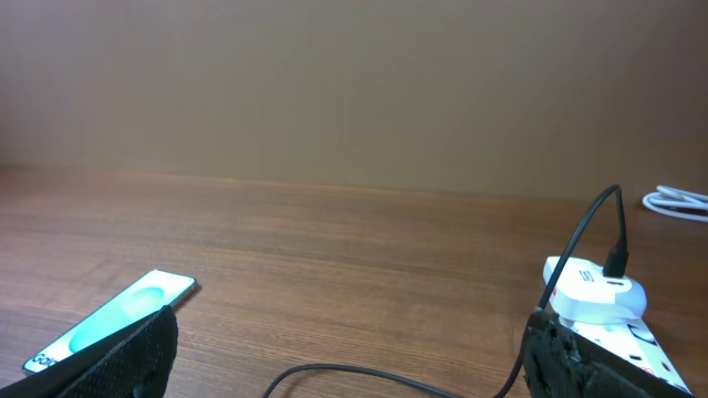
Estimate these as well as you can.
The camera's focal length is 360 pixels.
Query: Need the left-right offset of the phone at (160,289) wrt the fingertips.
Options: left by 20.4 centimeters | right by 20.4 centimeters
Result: left by 20.4 centimeters
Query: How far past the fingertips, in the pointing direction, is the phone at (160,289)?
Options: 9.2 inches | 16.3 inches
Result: 9.2 inches
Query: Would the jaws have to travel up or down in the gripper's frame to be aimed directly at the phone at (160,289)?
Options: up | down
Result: down
